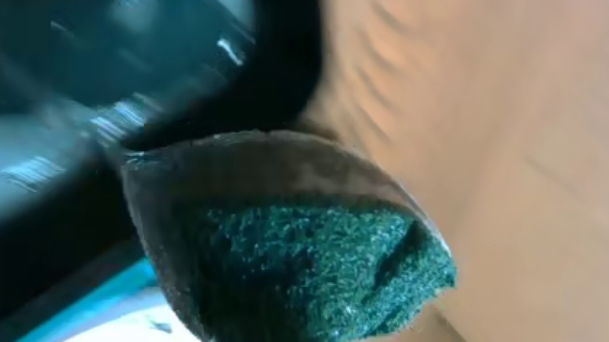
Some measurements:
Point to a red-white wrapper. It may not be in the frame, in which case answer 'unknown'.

unknown

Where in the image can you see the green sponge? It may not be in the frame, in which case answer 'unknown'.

(298, 264)

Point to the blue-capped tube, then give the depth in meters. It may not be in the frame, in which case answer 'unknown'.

unknown

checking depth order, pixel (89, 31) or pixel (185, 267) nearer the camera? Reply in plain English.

Pixel (185, 267) is the nearer one.

